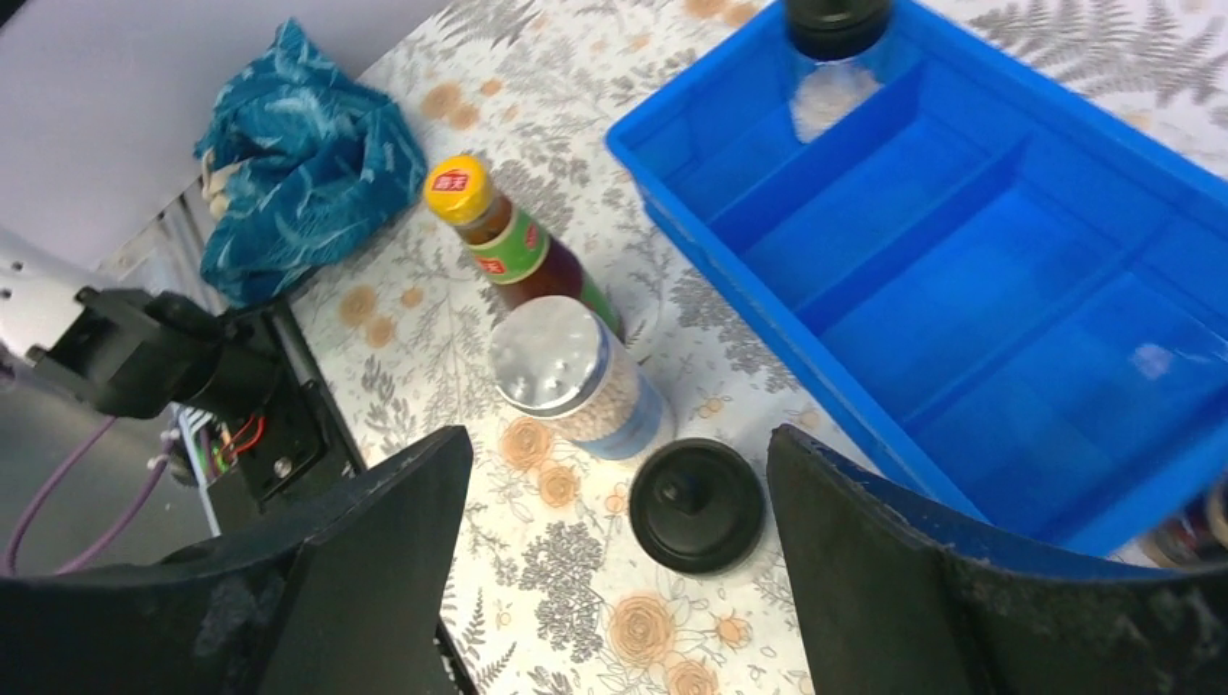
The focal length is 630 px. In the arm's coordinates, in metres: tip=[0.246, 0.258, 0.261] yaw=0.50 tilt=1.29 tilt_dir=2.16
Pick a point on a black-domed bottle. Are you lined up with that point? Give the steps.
Black-domed bottle: pixel (698, 503)
Where the gripper would land if lowered vertically: (721, 516)
Error right in the picture ~ -0.009 m
Error up in the picture ~ 0.006 m
Picture right, in the arm's axes = (cos(yaw), sin(yaw)) = (cos(0.50), sin(0.50)) = (0.878, 0.479)
Picture up, in the arm's axes = (-sin(yaw), cos(yaw)) = (-0.479, 0.878)
Move = error right * picture right + error up * picture up = -0.009 * (0.878, 0.479) + 0.006 * (-0.479, 0.878) = (-0.011, 0.001) m
New position = tip + move = (0.246, 0.258) + (-0.011, 0.001) = (0.235, 0.259) m
Distance to move = sqrt((-0.011)**2 + 0.001**2) = 0.011 m
Lined up (within 0.02 m)? 0.011 < 0.02, so yes
